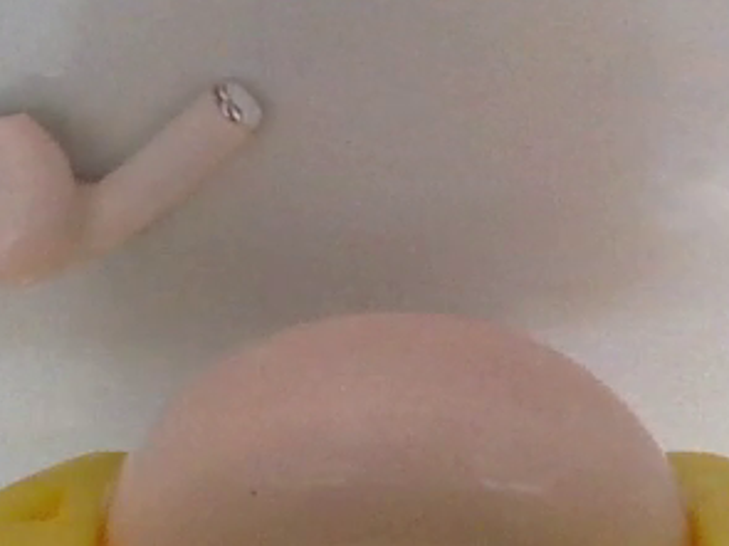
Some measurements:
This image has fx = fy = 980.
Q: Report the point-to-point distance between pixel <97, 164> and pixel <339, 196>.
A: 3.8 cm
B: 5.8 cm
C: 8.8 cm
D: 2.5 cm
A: D
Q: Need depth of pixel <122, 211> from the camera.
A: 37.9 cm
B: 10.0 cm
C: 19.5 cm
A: B
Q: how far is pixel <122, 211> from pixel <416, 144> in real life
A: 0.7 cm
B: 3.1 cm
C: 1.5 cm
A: B
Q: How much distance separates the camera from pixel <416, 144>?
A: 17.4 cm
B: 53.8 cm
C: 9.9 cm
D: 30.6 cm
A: C
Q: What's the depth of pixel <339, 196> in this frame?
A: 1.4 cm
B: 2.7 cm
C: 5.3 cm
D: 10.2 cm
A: D
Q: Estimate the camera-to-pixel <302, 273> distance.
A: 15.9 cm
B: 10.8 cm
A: B
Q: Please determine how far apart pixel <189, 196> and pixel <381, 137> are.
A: 2.1 cm.
